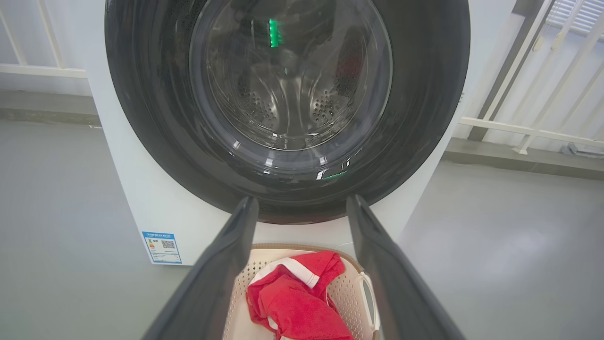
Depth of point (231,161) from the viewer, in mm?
approximately 392 millimetres
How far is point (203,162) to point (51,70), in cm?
approximately 121.7 centimetres
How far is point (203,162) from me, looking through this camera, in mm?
approximately 370 millimetres
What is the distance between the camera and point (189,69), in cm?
approximately 33.0 centimetres
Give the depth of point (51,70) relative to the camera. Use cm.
approximately 95.9 centimetres
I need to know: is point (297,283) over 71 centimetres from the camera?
no
